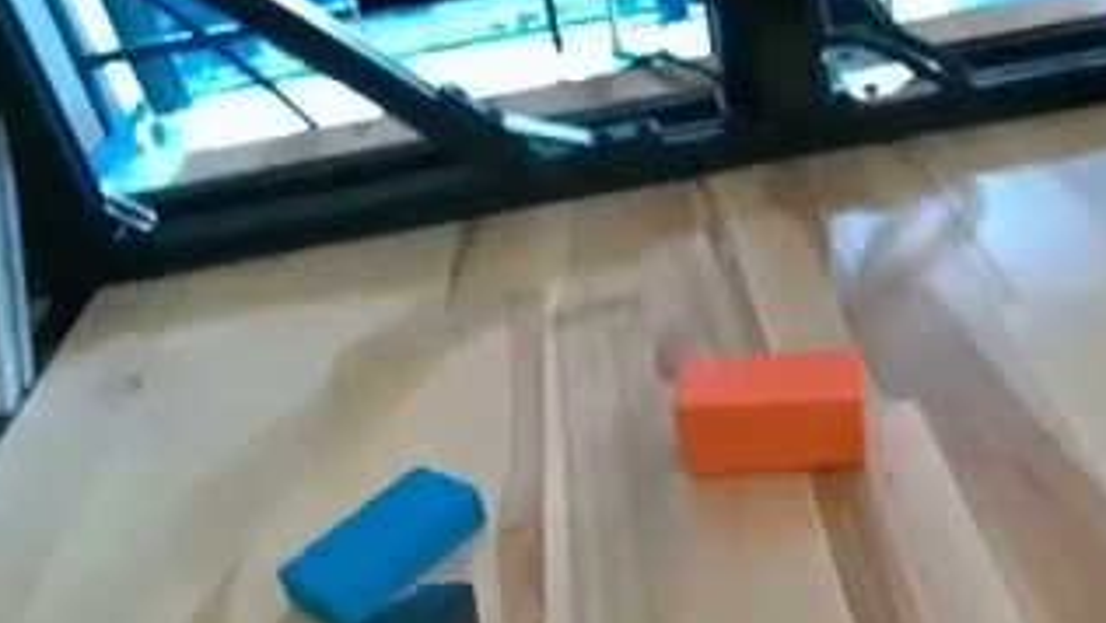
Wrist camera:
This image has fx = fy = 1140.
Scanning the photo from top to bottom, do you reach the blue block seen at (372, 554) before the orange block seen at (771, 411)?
no
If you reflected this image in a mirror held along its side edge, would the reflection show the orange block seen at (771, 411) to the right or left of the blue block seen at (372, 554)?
left
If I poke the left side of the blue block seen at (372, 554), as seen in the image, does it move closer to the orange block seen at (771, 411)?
yes
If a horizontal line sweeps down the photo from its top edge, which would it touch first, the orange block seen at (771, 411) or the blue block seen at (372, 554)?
the orange block
